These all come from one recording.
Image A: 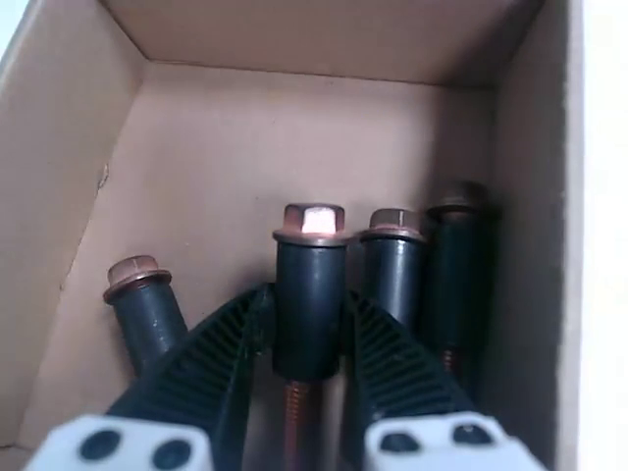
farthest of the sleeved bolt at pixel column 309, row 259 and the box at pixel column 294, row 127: the box
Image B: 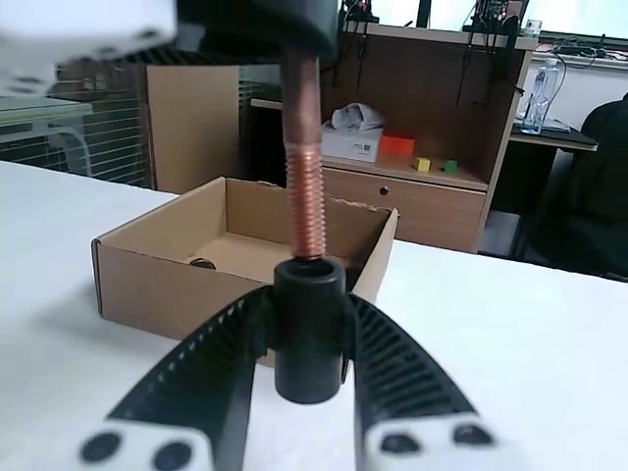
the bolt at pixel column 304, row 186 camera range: 121 mm
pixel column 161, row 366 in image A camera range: 93 mm
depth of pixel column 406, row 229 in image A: 133 mm
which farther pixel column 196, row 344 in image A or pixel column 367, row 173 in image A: pixel column 367, row 173 in image A
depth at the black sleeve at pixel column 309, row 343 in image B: 125 mm
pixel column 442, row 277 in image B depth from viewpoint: 370 mm
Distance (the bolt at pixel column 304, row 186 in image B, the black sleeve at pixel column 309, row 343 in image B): 44 mm
